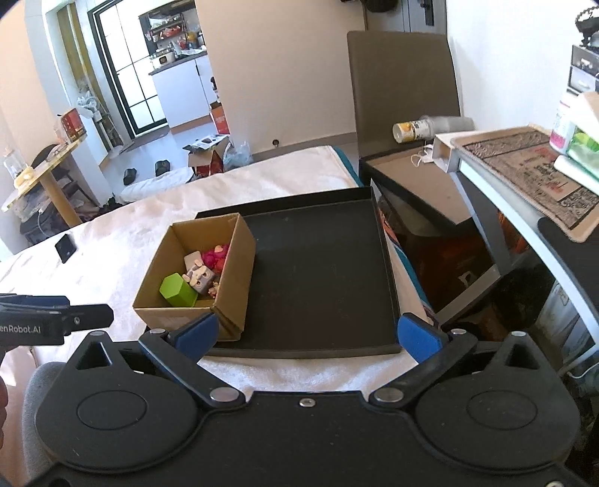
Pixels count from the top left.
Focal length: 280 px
* **farther one between the cluttered shelf at (167, 30) and the green hexagonal block at (178, 290):** The cluttered shelf
* **depth offset point (381, 48) relative to the shallow black tray at (322, 285):** 8.8 in
* **estimated 3D distance, point (440, 317) to the brown cardboard box at (232, 285):** 23.0 in
* **estimated depth of the brown cardboard box at (232, 285):** 15.7 in
* **line length the shallow black tray at (322, 285) to point (182, 41):** 124.9 in
* **depth of point (440, 317):** 27.5 in
* **sensor-to-point (149, 360) distance:** 2.9 in
* **dist the green hexagonal block at (178, 290) to the cluttered shelf at (167, 30):** 128.8 in
